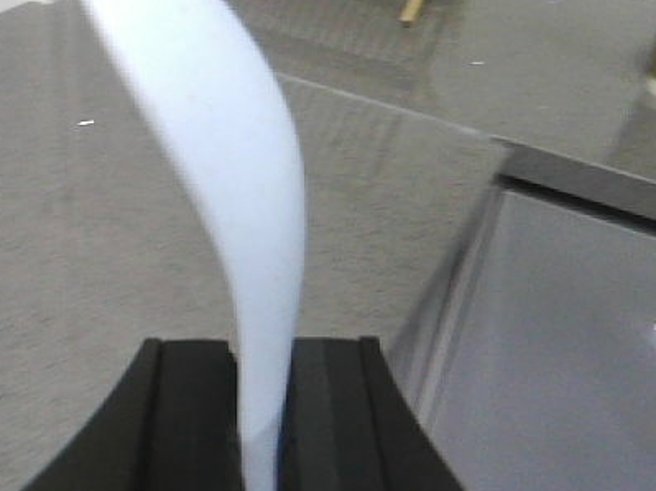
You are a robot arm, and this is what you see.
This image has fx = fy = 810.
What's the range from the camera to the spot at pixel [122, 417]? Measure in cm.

Roughly 9 centimetres from the viewpoint.

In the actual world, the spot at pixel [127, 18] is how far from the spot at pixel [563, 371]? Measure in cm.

Around 95 centimetres, point to point.

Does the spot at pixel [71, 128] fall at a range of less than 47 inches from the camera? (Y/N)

Y.

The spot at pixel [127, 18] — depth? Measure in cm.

Depth: 9 centimetres.

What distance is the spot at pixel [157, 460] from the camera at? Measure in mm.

I'd estimate 93 millimetres.

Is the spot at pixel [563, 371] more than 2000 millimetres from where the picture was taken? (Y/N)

N.

